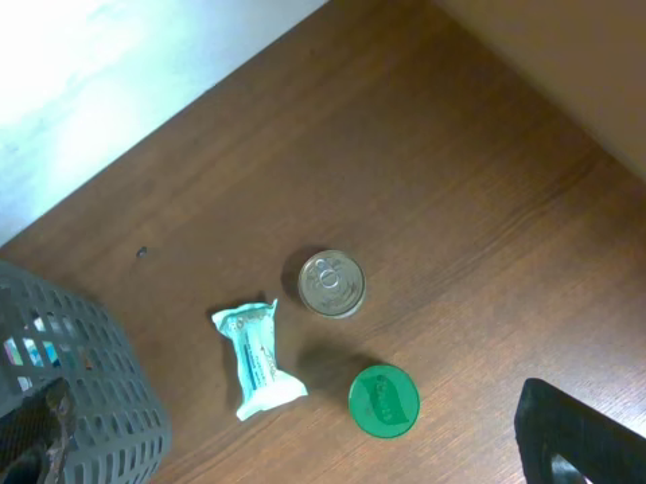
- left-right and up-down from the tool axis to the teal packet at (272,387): Left 0.03 m, then down 0.26 m.
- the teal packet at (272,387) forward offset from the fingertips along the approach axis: 0.28 m.
